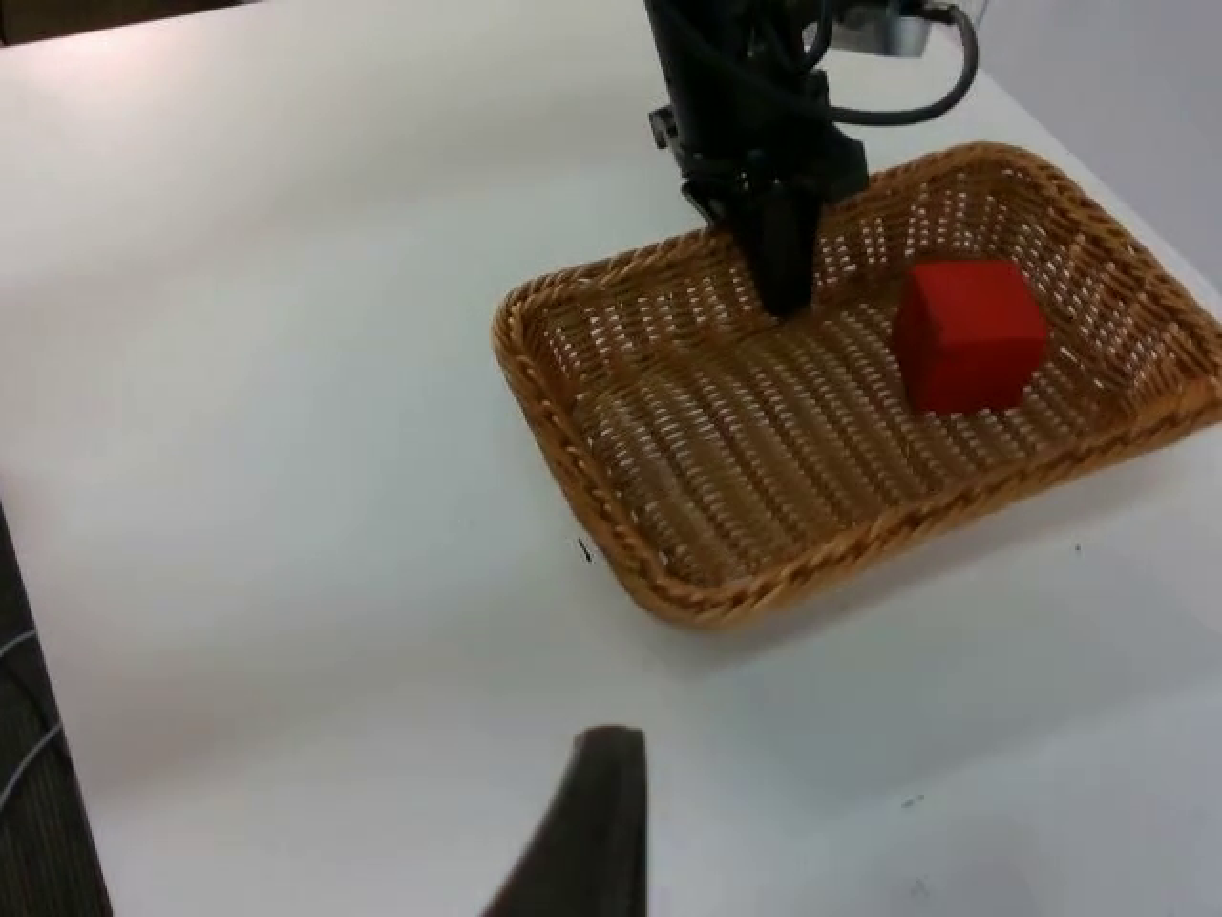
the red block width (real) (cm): 8.1
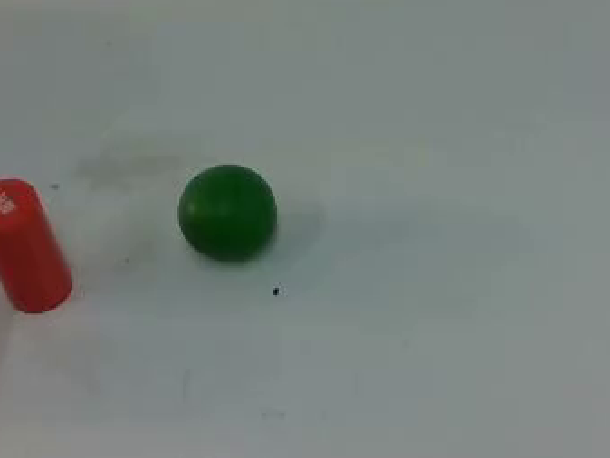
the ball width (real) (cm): 4.3
